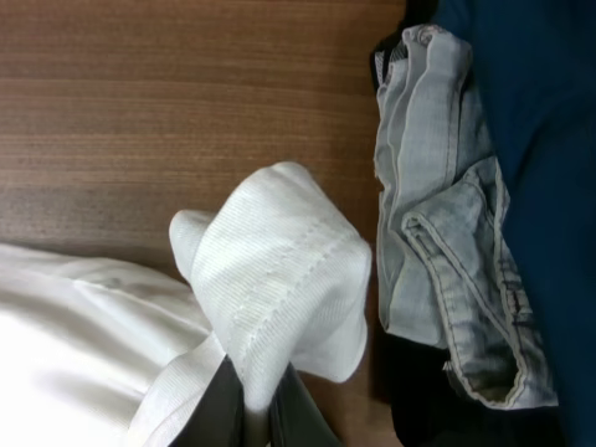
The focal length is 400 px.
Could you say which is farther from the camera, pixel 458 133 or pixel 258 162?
pixel 258 162

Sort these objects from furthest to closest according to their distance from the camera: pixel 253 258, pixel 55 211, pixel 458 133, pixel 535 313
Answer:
pixel 55 211 → pixel 458 133 → pixel 535 313 → pixel 253 258

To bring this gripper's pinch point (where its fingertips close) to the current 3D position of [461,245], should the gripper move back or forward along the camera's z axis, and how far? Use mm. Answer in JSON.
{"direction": "forward", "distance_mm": 113}

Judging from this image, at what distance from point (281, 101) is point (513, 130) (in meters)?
0.14

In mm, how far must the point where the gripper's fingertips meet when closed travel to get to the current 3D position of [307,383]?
176

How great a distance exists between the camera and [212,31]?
283 millimetres

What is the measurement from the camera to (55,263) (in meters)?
0.26

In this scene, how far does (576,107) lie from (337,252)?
0.18 m

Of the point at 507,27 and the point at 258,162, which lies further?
the point at 258,162

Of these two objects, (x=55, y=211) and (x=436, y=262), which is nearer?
(x=436, y=262)

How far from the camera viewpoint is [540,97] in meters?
0.20

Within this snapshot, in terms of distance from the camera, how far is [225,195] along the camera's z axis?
0.883ft

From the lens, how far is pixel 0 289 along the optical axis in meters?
0.25

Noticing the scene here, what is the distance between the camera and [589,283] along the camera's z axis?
0.616 ft

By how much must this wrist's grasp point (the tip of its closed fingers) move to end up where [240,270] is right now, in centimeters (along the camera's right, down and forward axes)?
(-0.5, -2.4, 0.0)

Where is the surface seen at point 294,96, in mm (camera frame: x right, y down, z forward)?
(-3, -88, 279)

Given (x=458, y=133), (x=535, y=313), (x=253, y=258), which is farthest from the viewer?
(x=458, y=133)

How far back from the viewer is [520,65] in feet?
0.66

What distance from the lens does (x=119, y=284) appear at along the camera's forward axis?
253 mm

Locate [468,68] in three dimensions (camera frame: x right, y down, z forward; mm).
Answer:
(90, -82, 221)

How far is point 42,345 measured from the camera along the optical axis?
23.9 cm

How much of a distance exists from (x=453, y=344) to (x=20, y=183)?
293 millimetres

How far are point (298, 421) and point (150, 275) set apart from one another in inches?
8.73

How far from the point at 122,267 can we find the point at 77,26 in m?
0.18

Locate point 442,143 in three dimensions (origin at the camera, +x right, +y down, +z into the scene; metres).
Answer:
(0.077, -0.043, 0.222)

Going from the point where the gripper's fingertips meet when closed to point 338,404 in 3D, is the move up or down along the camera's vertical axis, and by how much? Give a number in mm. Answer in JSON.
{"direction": "down", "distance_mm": 79}

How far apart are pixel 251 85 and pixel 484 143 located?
6.03 inches
